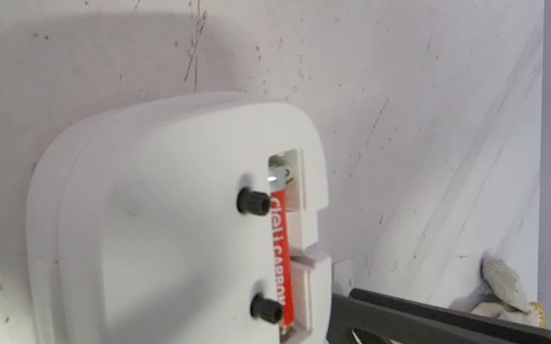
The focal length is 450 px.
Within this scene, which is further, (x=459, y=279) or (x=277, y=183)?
(x=459, y=279)

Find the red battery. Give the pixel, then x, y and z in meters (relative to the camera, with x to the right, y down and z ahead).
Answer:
(279, 257), at (0.000, 0.024, 0.142)

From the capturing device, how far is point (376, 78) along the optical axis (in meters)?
0.263

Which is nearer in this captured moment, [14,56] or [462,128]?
[14,56]

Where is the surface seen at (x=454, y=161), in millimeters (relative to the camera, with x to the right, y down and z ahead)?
(118, -8, 364)

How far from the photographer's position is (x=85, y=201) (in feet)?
0.297

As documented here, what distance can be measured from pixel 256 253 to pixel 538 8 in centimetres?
48.6

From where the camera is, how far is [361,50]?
0.811 feet

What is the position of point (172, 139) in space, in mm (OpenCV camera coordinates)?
(-24, -7, 101)

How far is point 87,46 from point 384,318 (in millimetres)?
159

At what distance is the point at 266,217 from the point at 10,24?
85 mm

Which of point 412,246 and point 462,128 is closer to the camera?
point 412,246

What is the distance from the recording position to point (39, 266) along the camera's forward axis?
10.7 cm

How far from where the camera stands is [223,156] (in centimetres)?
11.5

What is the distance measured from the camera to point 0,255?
0.106 metres

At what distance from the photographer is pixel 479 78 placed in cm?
39.1

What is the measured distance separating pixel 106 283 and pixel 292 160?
0.073 m

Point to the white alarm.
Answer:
[146, 312]

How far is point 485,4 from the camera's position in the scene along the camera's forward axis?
39.2 cm
